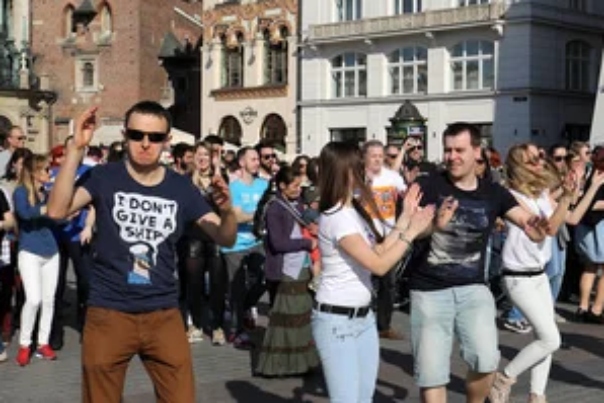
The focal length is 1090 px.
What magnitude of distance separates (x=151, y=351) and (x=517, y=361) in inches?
129

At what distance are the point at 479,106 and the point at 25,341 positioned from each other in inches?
1184

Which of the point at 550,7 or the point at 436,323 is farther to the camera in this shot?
the point at 550,7

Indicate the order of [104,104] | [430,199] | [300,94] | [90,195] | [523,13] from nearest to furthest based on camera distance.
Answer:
[90,195]
[430,199]
[523,13]
[300,94]
[104,104]

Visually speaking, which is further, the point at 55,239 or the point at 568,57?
the point at 568,57

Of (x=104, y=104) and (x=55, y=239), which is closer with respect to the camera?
(x=55, y=239)

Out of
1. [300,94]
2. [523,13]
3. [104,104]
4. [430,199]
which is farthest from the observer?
[104,104]

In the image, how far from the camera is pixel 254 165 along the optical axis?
36.6 ft

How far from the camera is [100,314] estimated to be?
4.89 m

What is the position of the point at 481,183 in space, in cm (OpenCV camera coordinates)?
(109, -11, 659)

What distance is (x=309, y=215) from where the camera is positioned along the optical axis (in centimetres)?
943

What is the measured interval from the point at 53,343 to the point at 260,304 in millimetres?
4033

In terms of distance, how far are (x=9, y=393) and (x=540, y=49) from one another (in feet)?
102

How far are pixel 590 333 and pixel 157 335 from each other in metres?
7.97

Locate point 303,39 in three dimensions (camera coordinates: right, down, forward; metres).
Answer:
(0.04, -6.52, 43.46)

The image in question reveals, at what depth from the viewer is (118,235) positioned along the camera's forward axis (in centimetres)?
491

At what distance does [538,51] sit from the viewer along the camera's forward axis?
37.0m

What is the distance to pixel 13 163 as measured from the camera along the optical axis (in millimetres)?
11685

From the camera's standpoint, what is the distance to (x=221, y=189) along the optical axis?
5.13 metres

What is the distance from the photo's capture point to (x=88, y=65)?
56.1 m

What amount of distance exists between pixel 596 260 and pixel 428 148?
84.2 feet

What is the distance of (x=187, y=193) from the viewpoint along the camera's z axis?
5081 millimetres

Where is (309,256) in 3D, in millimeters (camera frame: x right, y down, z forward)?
(62, 472, 9387)
